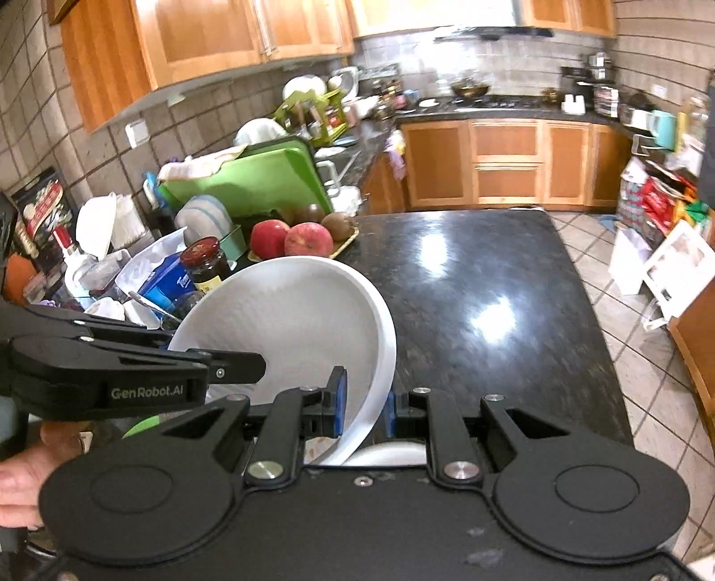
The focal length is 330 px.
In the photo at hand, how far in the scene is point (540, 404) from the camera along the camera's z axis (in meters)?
0.296

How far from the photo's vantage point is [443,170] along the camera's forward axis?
7.664ft

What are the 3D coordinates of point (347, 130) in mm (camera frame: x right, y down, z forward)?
(-126, -1064, 1989)

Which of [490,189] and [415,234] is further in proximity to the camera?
[490,189]

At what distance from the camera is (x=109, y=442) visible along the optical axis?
33.8cm

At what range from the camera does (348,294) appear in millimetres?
158

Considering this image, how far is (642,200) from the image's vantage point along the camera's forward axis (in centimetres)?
143.4

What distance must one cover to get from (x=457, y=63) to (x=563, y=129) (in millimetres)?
1027

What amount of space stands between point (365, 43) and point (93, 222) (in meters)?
2.713

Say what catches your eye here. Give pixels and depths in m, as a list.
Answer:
- green board [250,179]: 0.635 m

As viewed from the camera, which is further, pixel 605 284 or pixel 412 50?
pixel 412 50

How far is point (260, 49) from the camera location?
2.979 ft

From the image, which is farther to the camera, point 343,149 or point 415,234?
point 343,149

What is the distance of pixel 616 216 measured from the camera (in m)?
2.073

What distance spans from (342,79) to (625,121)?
6.733 ft

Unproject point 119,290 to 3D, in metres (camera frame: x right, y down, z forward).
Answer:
(-0.384, -0.006, 0.416)

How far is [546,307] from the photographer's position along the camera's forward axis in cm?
39.3

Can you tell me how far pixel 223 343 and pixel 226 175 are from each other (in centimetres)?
57.3
